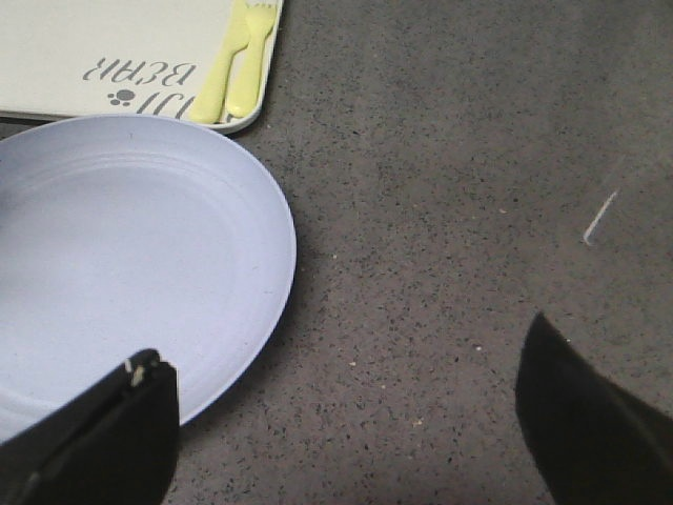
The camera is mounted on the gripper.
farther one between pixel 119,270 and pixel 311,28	Pixel 311,28.
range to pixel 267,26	45.0 cm.
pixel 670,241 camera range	34.8 cm.
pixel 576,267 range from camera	33.1 cm.
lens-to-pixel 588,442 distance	8.7 cm.
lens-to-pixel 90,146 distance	34.6 cm.
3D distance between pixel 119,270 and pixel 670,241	35.5 cm.
